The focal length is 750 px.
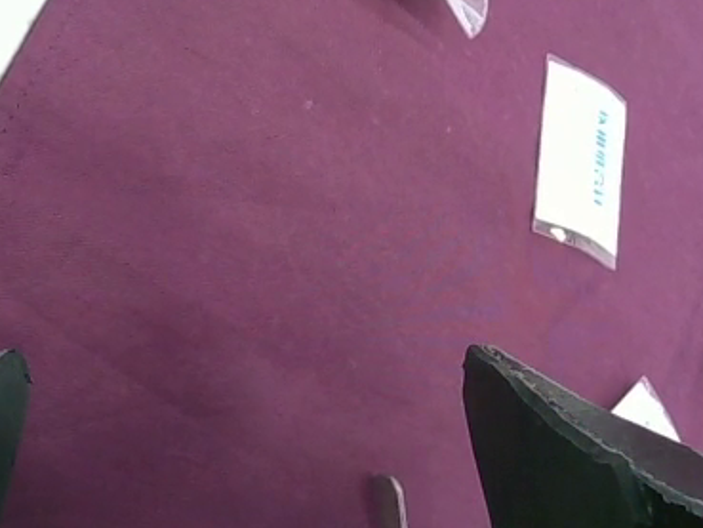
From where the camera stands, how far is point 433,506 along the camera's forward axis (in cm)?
23.0

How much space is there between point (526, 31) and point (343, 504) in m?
0.18

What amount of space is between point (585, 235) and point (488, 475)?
17.1 cm

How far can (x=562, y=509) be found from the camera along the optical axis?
0.339 feet

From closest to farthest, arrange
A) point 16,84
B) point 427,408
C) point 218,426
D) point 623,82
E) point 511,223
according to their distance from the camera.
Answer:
point 16,84
point 218,426
point 427,408
point 511,223
point 623,82

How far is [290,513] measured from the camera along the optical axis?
201mm

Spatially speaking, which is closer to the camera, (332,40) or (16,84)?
(16,84)

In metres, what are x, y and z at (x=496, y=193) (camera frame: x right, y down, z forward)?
(0.049, -0.024, 0.261)

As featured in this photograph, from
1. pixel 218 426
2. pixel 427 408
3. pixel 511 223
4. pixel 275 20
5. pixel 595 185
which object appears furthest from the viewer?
pixel 595 185

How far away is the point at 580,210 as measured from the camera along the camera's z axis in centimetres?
28.7

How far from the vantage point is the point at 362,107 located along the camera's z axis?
0.749ft

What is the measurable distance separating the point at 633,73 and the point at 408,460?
0.20 metres

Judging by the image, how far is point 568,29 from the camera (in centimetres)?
29.6

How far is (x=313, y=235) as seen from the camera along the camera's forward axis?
0.699ft

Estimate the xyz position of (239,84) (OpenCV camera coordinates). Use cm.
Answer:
(-3.1, -5.0, 20.2)

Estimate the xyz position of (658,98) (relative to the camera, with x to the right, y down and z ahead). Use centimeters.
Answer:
(13.2, -7.2, 32.8)

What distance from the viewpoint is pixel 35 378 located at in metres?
0.16

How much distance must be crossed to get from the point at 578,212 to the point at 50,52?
197 millimetres

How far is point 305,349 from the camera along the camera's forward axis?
0.683 feet

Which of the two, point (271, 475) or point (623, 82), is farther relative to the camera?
point (623, 82)

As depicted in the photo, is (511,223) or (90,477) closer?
(90,477)

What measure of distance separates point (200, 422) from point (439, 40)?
148 mm
